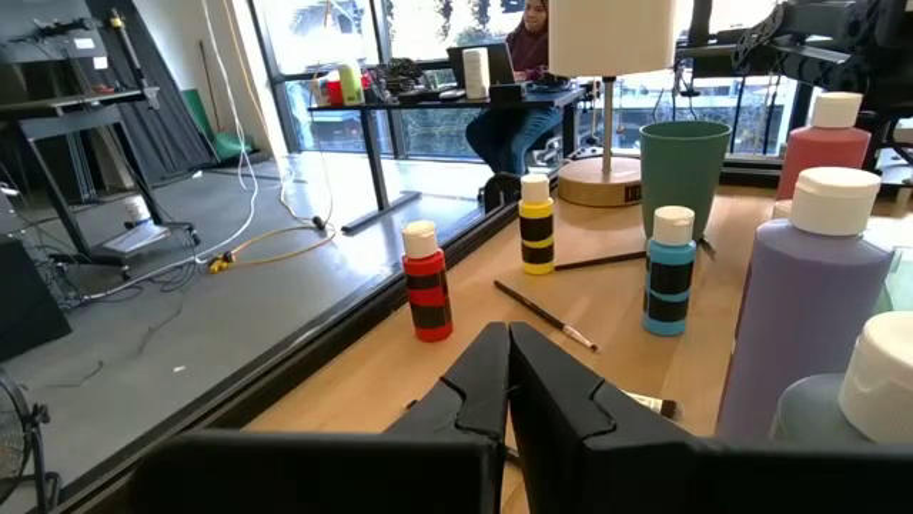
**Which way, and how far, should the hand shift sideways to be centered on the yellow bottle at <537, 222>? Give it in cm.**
For the yellow bottle at <537, 222>: 6.3 centimeters to the right.

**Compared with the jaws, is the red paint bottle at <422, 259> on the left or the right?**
The red paint bottle at <422, 259>? left.

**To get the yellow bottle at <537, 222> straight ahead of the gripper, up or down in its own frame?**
To aim directly at the yellow bottle at <537, 222>, the end effector must shift, in its own frame, down.

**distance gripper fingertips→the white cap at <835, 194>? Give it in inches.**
My estimate: 6.4 inches.

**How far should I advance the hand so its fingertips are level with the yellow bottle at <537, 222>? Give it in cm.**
34.1 centimeters along the approach axis.

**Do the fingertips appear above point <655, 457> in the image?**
Yes.

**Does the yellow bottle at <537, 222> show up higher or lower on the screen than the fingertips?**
The yellow bottle at <537, 222> is higher in the picture.

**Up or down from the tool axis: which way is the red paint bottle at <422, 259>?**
To aim directly at the red paint bottle at <422, 259>, the end effector must shift, in its own frame, down.

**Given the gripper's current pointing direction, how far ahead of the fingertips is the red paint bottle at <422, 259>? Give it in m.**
Approximately 0.244 meters.

